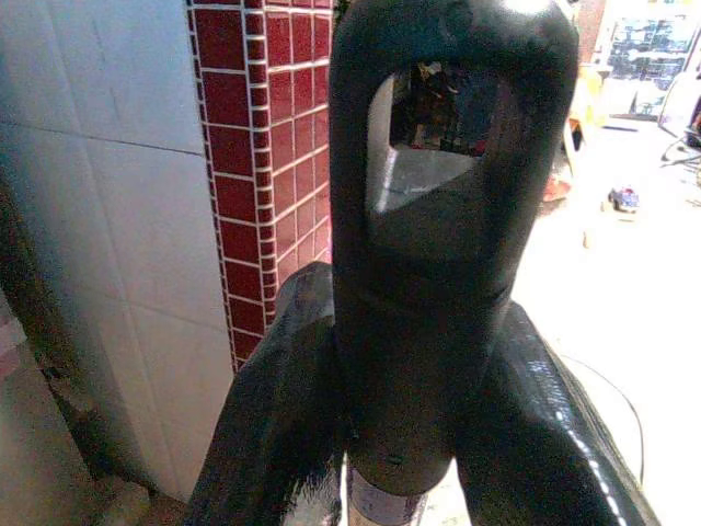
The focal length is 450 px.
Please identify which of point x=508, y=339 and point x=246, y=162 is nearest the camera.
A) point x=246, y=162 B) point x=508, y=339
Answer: B
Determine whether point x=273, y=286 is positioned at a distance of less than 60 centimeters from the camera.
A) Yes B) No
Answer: A
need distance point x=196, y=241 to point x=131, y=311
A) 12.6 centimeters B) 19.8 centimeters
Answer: B
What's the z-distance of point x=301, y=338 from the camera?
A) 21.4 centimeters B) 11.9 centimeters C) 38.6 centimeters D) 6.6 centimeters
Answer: D
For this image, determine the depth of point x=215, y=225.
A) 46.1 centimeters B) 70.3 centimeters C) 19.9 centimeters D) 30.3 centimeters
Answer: A
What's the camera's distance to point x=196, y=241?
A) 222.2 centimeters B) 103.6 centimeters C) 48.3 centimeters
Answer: C
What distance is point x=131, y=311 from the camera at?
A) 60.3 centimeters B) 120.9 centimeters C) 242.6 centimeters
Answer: A
